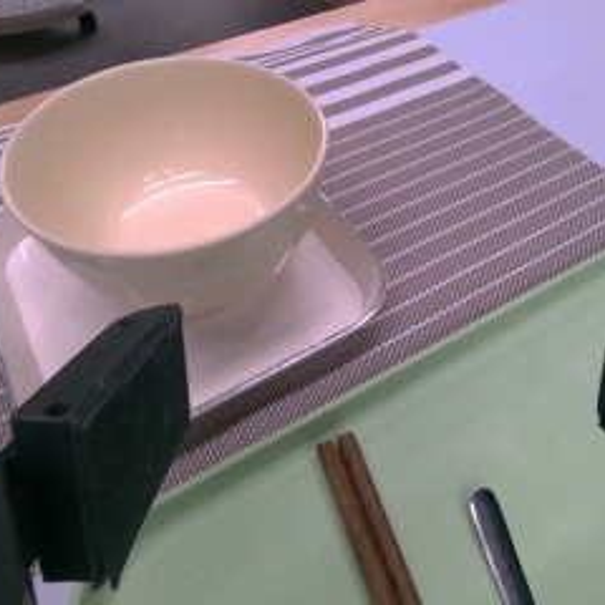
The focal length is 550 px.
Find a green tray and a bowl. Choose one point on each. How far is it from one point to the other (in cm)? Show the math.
Green tray: at (477, 417), depth ≈ 20.9 cm
Bowl: at (160, 170), depth ≈ 25.8 cm
Offset across the image ≈ 17.4 cm
Depth offset = 25.8 − 20.9 = 4.9 cm
Straight-line distance = √(offset across the image² + depth offset²) = √(17.4² + 4.9²) = 18.1 cm
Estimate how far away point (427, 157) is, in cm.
30.8
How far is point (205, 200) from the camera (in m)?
0.27
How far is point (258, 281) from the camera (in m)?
0.22
